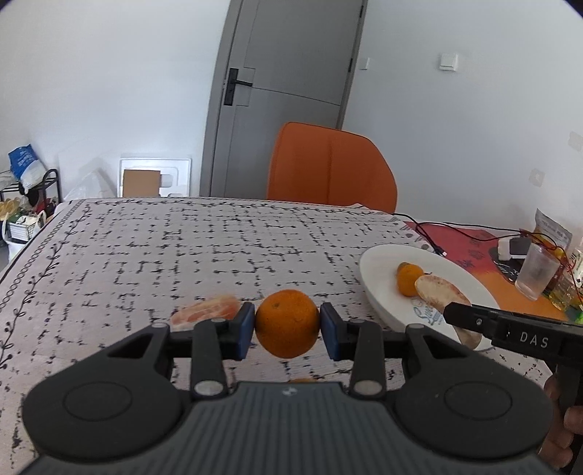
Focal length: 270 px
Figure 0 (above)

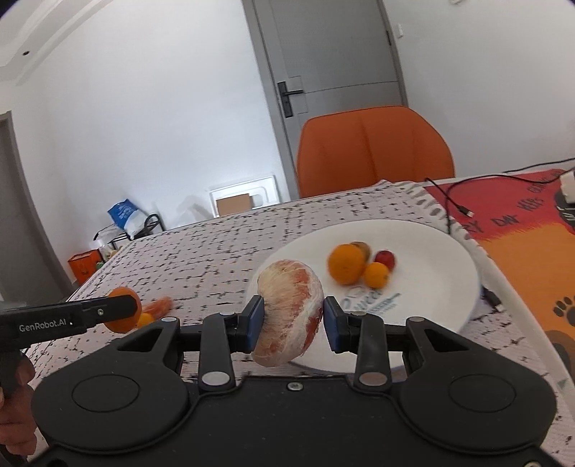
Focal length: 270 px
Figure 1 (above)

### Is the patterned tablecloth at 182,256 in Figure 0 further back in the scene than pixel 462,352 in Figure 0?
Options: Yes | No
Yes

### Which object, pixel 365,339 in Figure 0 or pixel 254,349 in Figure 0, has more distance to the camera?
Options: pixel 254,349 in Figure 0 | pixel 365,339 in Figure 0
pixel 254,349 in Figure 0

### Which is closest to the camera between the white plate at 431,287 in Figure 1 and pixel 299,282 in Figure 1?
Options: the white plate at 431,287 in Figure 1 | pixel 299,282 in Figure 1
pixel 299,282 in Figure 1

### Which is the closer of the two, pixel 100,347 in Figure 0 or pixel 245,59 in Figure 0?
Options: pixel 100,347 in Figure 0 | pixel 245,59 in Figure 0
pixel 100,347 in Figure 0

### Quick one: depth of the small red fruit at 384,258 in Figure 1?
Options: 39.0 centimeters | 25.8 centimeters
25.8 centimeters

